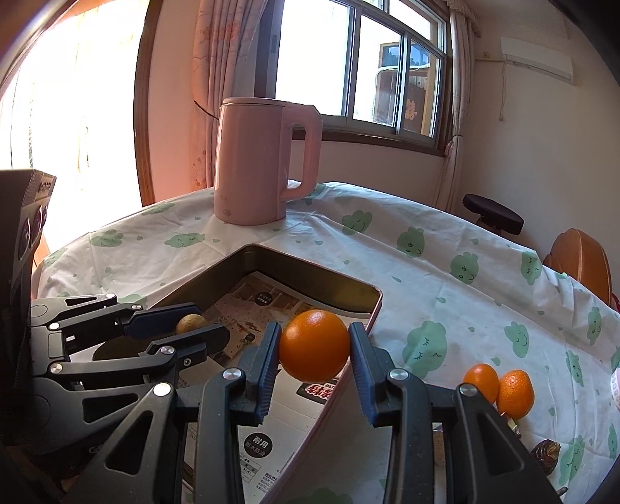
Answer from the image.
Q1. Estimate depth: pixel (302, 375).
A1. about 10.4 cm

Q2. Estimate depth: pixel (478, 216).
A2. about 171.6 cm

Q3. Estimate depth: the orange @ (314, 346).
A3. about 10.3 cm

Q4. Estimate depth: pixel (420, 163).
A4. about 170.4 cm

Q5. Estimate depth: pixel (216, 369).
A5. about 16.6 cm

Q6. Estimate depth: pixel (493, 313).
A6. about 24.0 cm

